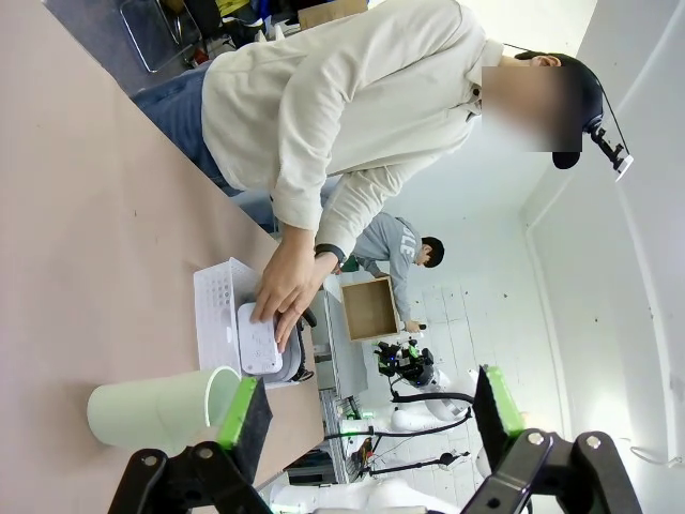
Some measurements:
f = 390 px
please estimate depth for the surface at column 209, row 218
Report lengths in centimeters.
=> That's 68.9 centimeters.
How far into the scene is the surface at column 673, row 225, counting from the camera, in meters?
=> It's 1.449 meters away.
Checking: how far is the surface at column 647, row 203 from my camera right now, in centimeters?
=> Its depth is about 164.9 centimeters.
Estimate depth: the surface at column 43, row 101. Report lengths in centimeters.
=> Around 30.4 centimeters.
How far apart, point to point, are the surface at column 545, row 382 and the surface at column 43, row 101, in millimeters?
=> Roughly 3705 millimeters.
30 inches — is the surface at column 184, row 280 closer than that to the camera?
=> Yes.
